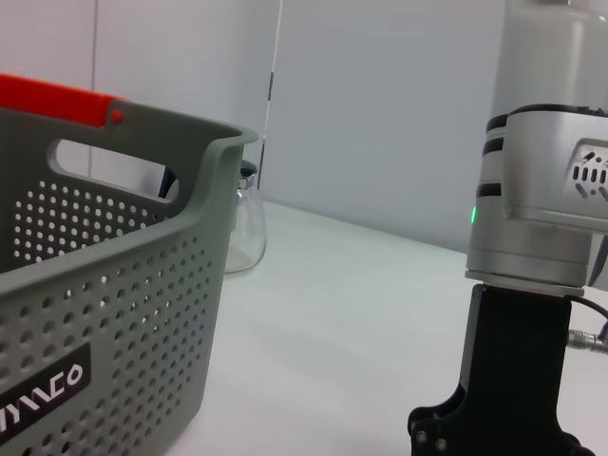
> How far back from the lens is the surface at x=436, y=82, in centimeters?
80.6 centimeters.
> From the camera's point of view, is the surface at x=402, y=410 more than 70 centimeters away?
No.
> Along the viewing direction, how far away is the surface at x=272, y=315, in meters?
0.535 meters.
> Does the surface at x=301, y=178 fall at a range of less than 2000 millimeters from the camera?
Yes.
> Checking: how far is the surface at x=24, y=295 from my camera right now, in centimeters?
20.1 centimeters.
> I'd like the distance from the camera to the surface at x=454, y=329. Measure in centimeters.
57.2 centimeters.
